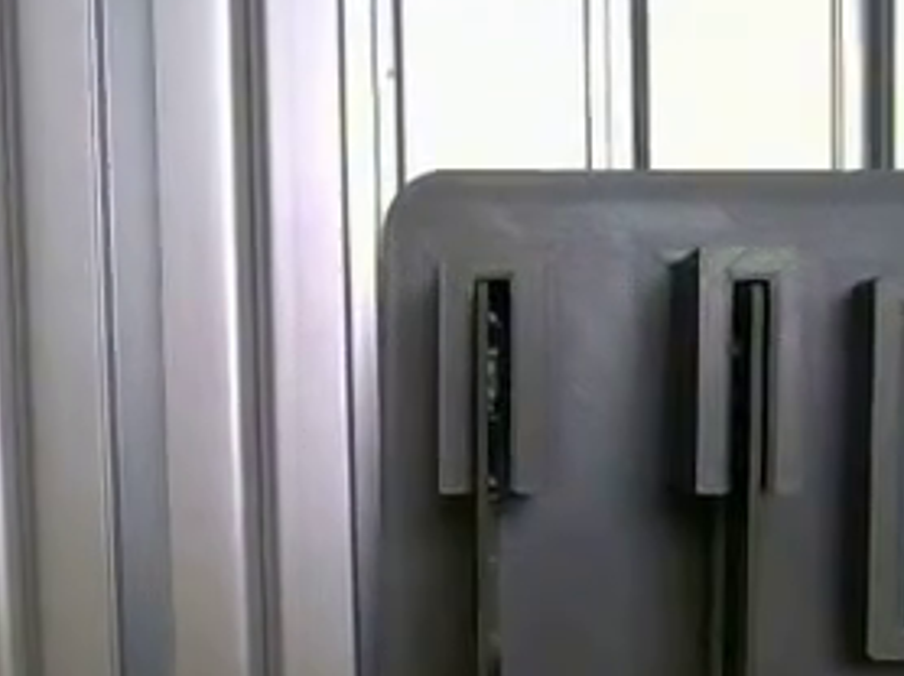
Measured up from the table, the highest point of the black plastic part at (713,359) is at 3 cm.
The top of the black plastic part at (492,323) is 4 cm above the table.
